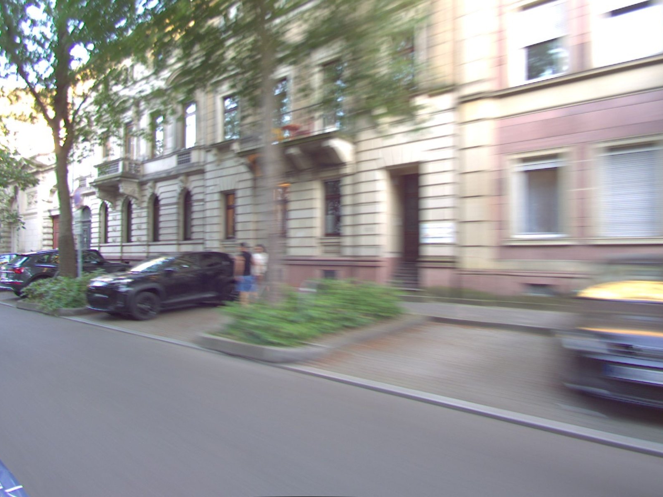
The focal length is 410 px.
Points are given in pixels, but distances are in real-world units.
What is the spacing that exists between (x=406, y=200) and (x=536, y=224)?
382 cm

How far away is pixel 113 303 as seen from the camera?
8.91 metres

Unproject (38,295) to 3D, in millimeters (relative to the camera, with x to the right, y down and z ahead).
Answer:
(-8618, 1347, 11676)

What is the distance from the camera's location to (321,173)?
1340cm

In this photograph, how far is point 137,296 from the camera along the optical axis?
915 cm

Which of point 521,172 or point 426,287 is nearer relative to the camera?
point 521,172

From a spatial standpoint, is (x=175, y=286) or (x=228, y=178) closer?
(x=175, y=286)

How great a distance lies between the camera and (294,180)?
13956mm

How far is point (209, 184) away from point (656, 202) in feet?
45.9

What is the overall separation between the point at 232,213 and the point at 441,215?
9340mm

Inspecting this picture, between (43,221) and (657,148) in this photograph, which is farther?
(43,221)

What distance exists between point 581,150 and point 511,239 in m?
2.32

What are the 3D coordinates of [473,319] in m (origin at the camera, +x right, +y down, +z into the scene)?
(2.75, 1.34, 8.20)

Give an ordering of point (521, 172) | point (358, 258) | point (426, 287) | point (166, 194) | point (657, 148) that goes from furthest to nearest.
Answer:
point (166, 194)
point (358, 258)
point (426, 287)
point (521, 172)
point (657, 148)

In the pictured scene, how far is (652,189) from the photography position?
28.6ft

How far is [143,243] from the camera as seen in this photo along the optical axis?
19653 millimetres

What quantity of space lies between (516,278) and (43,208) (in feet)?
97.2

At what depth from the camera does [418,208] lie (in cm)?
1268

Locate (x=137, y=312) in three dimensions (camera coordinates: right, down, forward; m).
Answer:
(-4.40, 1.41, 9.15)

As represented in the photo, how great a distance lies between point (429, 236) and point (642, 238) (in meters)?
4.41

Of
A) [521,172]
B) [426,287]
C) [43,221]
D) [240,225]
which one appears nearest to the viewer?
[521,172]

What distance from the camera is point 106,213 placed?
22.8 m

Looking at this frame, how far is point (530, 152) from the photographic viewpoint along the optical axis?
9.88 metres
